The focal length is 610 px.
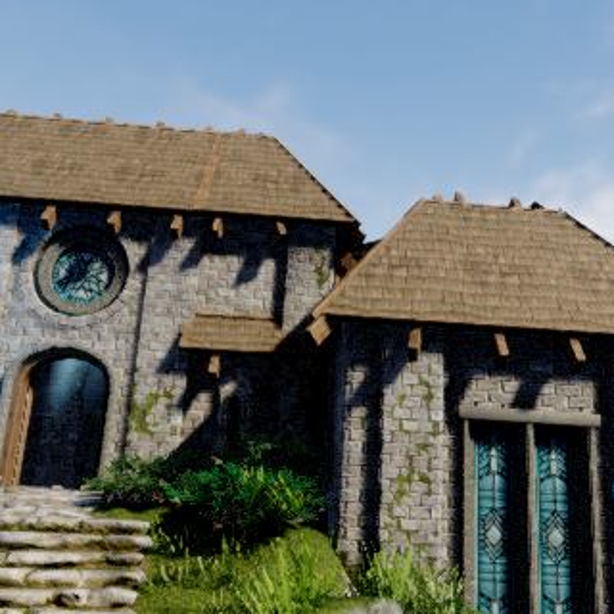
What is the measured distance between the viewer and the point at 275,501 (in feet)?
29.0

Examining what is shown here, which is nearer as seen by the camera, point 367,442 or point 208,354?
point 367,442

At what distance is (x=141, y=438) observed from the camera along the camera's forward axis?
483 inches

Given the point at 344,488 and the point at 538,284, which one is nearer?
the point at 344,488

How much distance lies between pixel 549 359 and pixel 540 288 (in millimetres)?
1287

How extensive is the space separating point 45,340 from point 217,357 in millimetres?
3629

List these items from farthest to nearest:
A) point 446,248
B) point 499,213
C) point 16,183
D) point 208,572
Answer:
point 16,183 > point 499,213 > point 446,248 > point 208,572

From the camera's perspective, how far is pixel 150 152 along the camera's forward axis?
15.3 metres

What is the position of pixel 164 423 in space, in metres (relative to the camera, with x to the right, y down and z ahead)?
(-2.84, 2.36, 12.34)

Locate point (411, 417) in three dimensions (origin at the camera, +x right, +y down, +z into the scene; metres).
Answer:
(1.66, 1.75, 9.49)

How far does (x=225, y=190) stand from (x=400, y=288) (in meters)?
5.57

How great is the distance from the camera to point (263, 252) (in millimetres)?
13724

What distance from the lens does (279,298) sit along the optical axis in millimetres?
13409

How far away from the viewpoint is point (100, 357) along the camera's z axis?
12683mm

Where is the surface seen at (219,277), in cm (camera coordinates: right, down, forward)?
(-186, -61, 1352)

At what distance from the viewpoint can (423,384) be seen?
966cm

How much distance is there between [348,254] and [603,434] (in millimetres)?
7080

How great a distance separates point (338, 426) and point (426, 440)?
167cm

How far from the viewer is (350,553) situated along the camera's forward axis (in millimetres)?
9035

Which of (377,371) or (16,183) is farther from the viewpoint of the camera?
(16,183)

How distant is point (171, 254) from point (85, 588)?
292 inches

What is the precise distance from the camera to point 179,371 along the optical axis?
12.7 meters

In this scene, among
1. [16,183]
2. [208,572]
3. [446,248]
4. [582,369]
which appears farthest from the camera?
[16,183]
